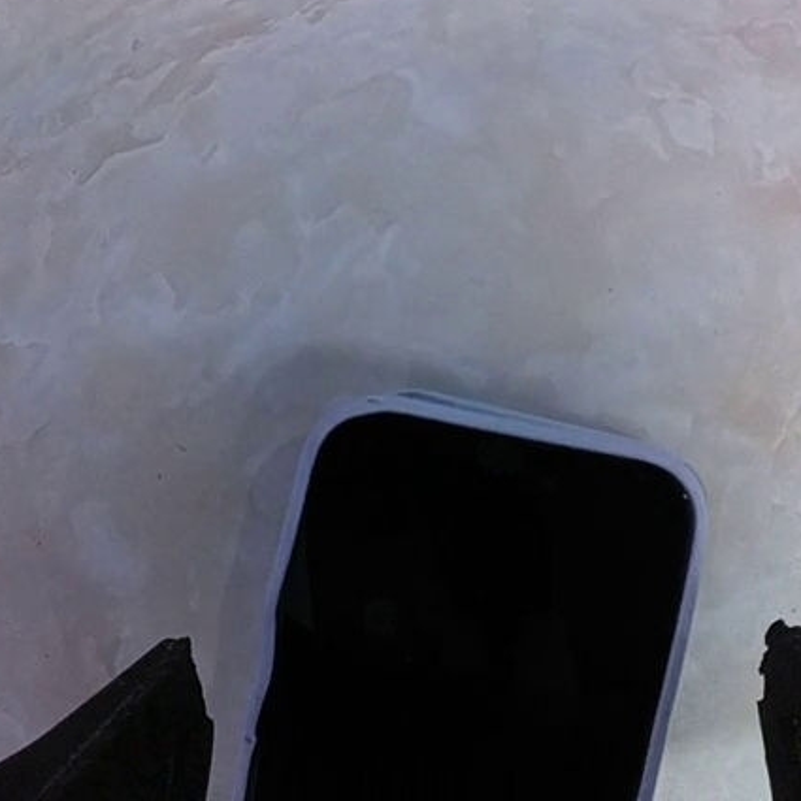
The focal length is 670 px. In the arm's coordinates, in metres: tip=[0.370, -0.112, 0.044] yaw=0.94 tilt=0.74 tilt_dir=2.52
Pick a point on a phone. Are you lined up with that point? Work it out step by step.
Phone: pixel (487, 566)
Going straight down, the gripper lands at: (484, 651)
Offset right in the image ≈ 0.000 m
Offset up in the image ≈ 0.017 m
Image right, in the arm's axes = (cos(yaw), sin(yaw)) = (cos(0.94), sin(0.94)) = (0.590, 0.808)
Image up, in the arm's axes = (-sin(yaw), cos(yaw)) = (-0.808, 0.590)
Move = offset right × image right + offset up × image up = 0.000 × (0.590, 0.808) + 0.017 × (-0.808, 0.590) = (-0.014, 0.010) m
Target = tip + move = (0.370, -0.112) + (-0.014, 0.010) = (0.356, -0.102) m
Length of the move = √((-0.014)² + 0.010²) = 0.017 m
Lined up (within 0.02 m)? 0.017 < 0.02, so yes
